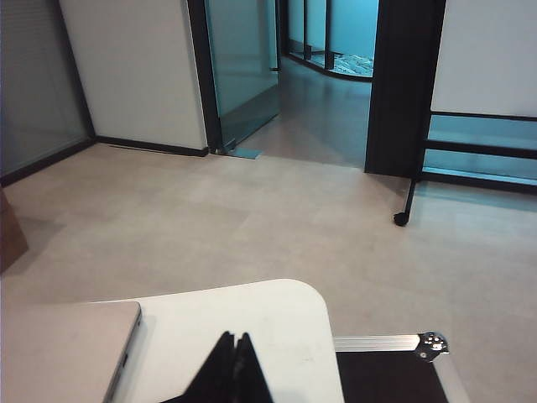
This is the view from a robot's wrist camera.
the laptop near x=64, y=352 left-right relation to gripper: Left.
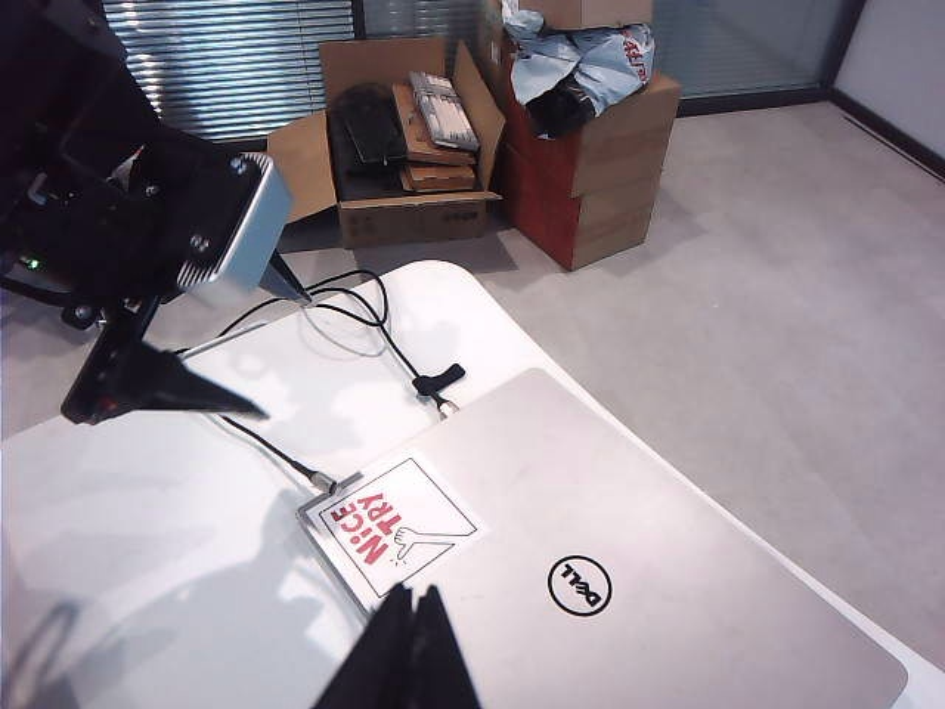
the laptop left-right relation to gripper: Right.
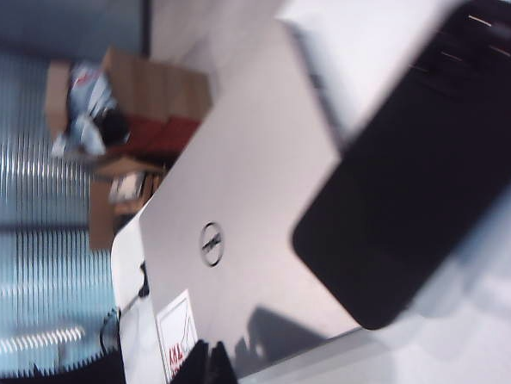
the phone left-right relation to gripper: Right.
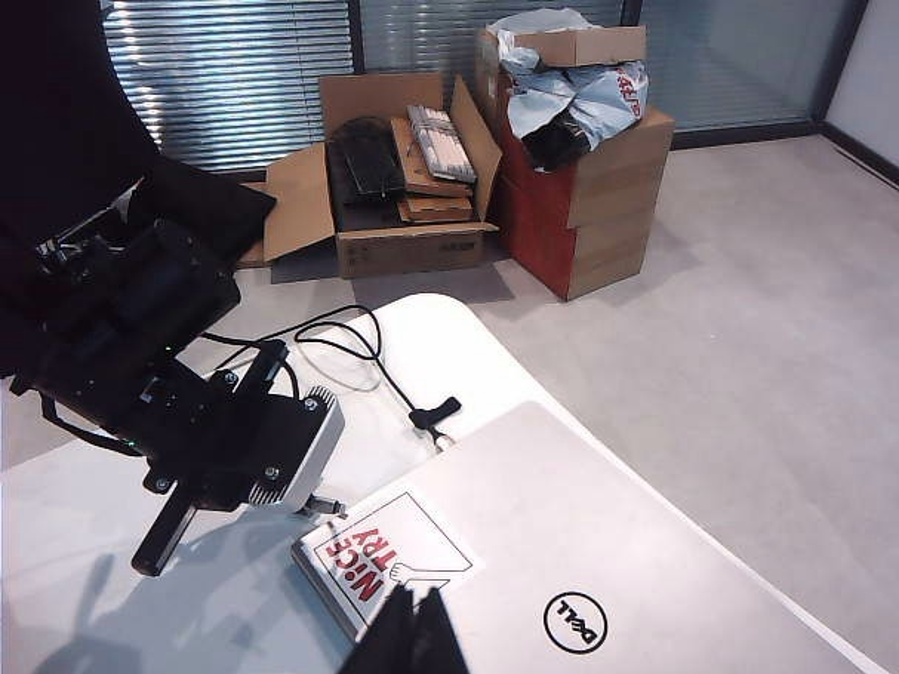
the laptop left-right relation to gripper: Right.
